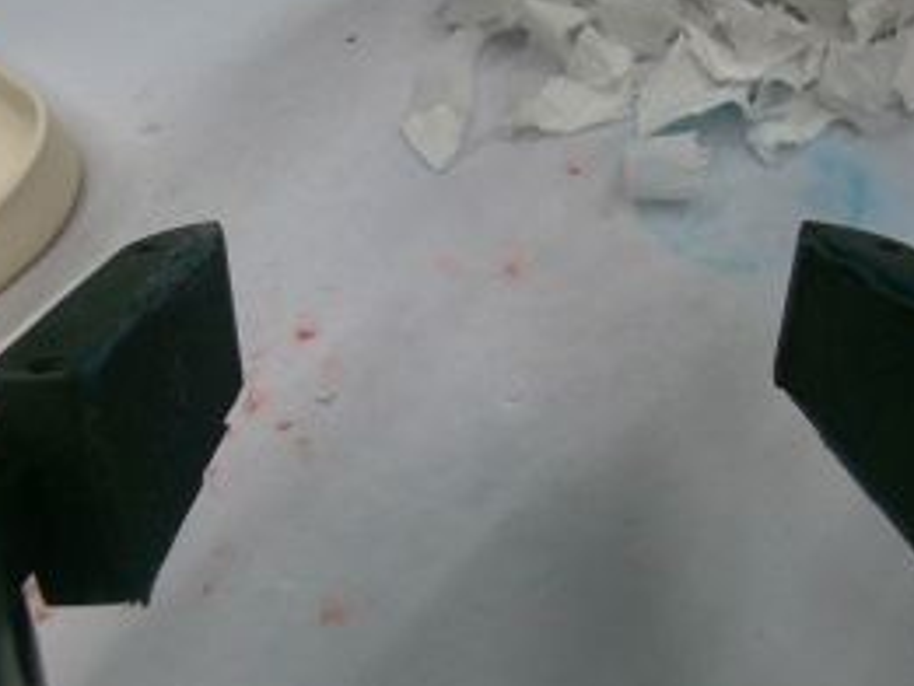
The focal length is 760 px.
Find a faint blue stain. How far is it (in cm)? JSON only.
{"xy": [730, 229], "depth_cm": 15.4}
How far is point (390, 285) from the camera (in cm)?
16.4
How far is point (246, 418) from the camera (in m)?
0.153
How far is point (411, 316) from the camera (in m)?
0.158
